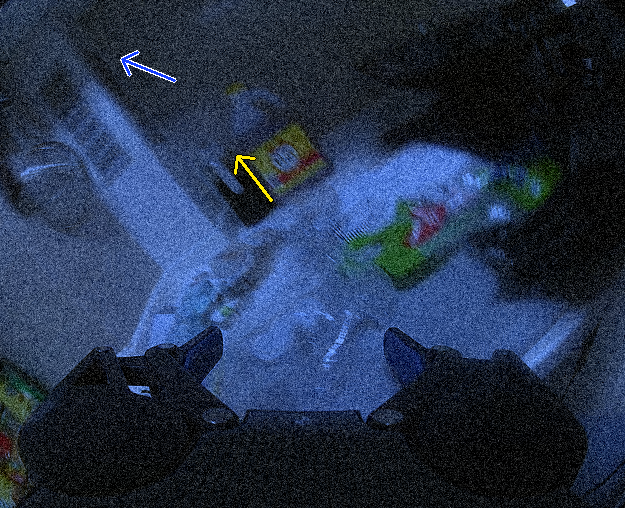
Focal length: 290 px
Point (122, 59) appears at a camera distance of 46.2 cm.
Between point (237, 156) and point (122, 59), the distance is 41.0 cm.
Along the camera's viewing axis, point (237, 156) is 54.5 cm out.
